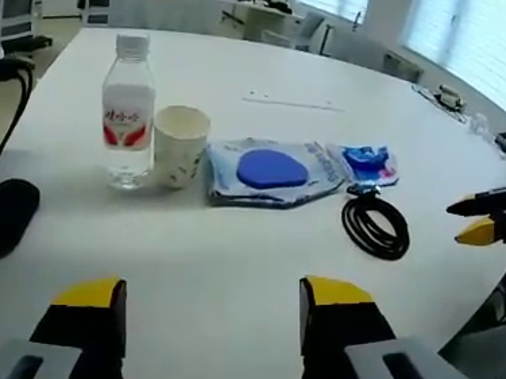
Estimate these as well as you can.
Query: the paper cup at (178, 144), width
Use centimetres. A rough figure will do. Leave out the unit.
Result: 6
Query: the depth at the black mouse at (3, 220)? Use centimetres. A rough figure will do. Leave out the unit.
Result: 22
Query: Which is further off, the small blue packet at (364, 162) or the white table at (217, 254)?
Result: small blue packet
